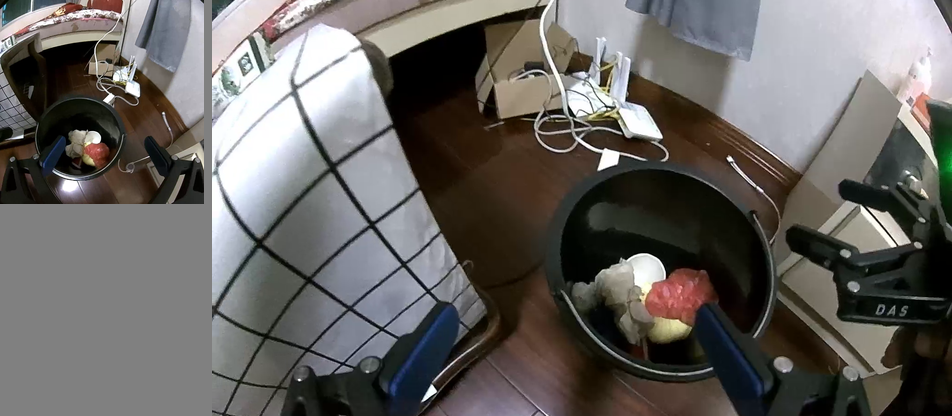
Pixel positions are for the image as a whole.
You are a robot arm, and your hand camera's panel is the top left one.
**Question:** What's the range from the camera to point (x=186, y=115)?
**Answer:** The distance between the lens and point (x=186, y=115) is 428 millimeters.

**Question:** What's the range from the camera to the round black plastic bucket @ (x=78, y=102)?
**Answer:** The distance between the lens and the round black plastic bucket @ (x=78, y=102) is 305 millimeters.

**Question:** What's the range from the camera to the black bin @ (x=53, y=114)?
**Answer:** The distance between the lens and the black bin @ (x=53, y=114) is 277 millimeters.

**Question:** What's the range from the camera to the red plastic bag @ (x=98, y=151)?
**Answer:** The distance between the lens and the red plastic bag @ (x=98, y=151) is 292 millimeters.

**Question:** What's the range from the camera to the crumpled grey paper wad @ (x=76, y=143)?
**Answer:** The distance between the lens and the crumpled grey paper wad @ (x=76, y=143) is 314 millimeters.

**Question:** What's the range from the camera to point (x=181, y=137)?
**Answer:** The distance between the lens and point (x=181, y=137) is 422 millimeters.

